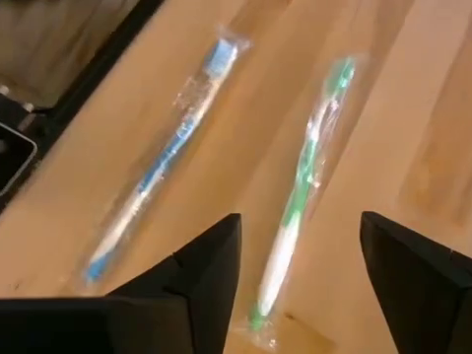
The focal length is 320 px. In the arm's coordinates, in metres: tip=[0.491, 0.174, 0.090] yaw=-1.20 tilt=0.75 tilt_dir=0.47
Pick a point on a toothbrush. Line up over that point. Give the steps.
Toothbrush: at (225, 53)
Going straight down, the gripper lands at: (307, 261)
Offset right in the picture ≈ -0.056 m
Offset up in the picture ≈ 0.147 m
Picture right, in the arm's axes = (cos(yaw), sin(yaw)) = (cos(-1.20), sin(-1.20)) = (0.362, -0.932)
Picture up, in the arm's axes = (-sin(yaw), cos(yaw)) = (0.932, 0.362)
Move = offset right × picture right + offset up × picture up = -0.056 × (0.362, -0.932) + 0.147 × (0.932, 0.362) = (0.117, 0.105) m
New position = tip + move = (0.491, 0.174) + (0.117, 0.105) = (0.608, 0.279) m
Length of the move = √(0.117² + 0.105²) = 0.157 m
Lined up before the move (within 0.02 m)? 0.157 ≥ 0.02, so no
